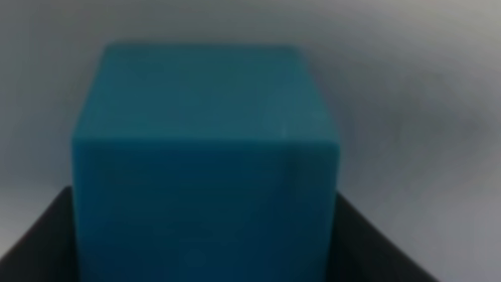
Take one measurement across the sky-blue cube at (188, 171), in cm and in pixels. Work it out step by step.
Physical size ≈ 4.1 cm
Opposite edges: (73, 171), (337, 171)
Apparent size = 337 - 73 = 264 px
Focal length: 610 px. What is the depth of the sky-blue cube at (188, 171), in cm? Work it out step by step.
Distance = focal length · physical size / apparent size = 610 · 4.1 / 264 = 9.5 cm
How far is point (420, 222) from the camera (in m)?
0.146
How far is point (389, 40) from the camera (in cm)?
12.9
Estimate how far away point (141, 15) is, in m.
0.128
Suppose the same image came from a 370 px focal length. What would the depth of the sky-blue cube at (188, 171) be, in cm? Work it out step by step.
Distance = focal length · physical size / apparent size = 370 · 4.1 / 264 = 5.7 cm
